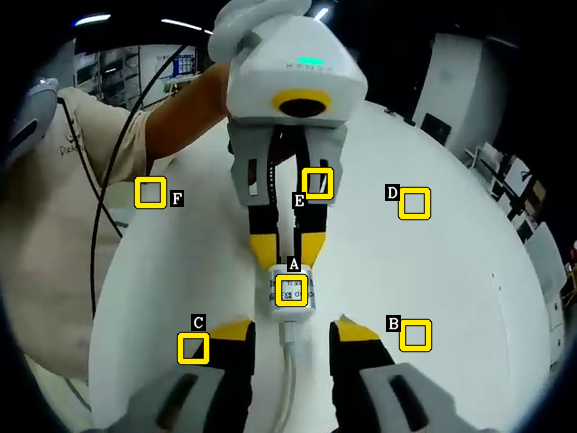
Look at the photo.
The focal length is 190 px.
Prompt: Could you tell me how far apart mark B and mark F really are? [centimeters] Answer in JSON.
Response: {"result_cm": 39.2}

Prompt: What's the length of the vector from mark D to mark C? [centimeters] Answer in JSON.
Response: {"result_cm": 38.0}

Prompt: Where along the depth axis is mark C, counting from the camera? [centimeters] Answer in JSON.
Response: {"result_cm": 11.9}

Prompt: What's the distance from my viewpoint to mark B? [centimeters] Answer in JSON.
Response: {"result_cm": 14.4}

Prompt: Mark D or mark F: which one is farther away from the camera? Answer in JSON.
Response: {"result": "mark D"}

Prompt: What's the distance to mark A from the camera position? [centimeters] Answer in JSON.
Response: {"result_cm": 12.9}

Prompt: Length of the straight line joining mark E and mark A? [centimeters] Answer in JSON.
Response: {"result_cm": 7.9}

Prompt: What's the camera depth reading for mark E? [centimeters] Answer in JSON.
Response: {"result_cm": 13.6}

